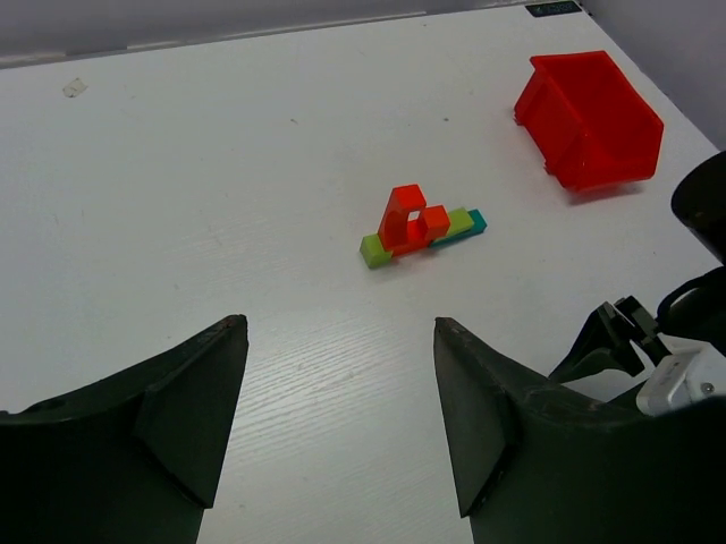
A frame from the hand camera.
Give the depth of the surface at (285, 117) relative to the camera. Report lengths in cm. Number only.
56
Find the distance between the surface at (136, 27) and the surface at (285, 117). Report lengths in cm. Number only.
24
Give me the depth of the surface at (450, 400). Report lengths in cm. Number only.
12
Can you estimate how far the surface at (450, 400) is from the surface at (440, 251) (cm)? Number only.
39
Out of the surface at (136, 27) and the surface at (440, 251), which one is the farther away?
surface at (136, 27)
Determine whether the surface at (58, 103) is positioned farther from the camera than the surface at (401, 59).
no
Depth to the surface at (102, 180), please. Report lengths in cm. Number only.
48
